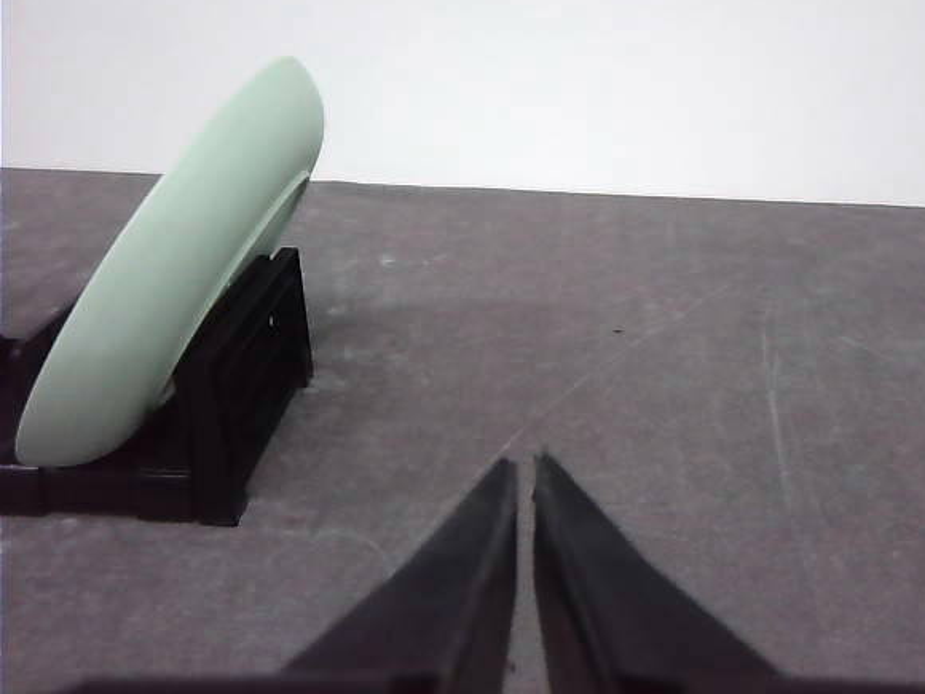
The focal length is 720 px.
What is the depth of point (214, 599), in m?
0.270
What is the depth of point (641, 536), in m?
0.307
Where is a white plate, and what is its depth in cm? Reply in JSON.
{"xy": [217, 211], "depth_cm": 23.9}
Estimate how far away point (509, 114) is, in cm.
69.1
